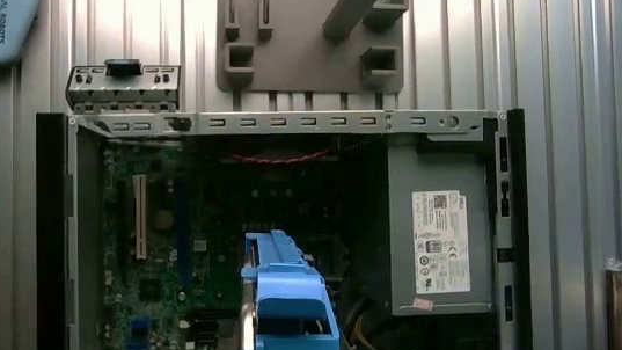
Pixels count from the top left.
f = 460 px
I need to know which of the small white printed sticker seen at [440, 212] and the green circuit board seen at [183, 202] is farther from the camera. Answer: The farther one is the green circuit board.
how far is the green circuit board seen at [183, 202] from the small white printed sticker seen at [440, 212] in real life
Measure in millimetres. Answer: Around 250mm, point to point.
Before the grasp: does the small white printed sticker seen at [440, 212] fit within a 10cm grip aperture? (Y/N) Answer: Y
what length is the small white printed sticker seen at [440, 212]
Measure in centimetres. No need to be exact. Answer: Roughly 8cm at its longest.
